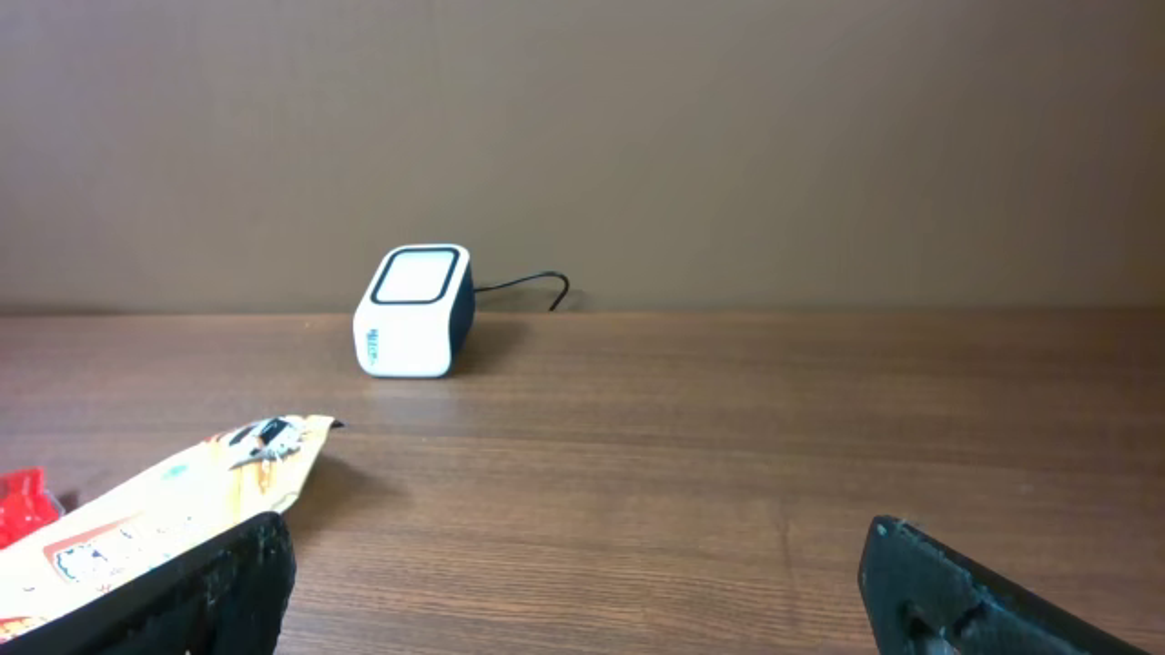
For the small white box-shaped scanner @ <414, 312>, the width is 104 mm.
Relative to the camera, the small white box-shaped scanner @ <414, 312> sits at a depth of 513 mm.
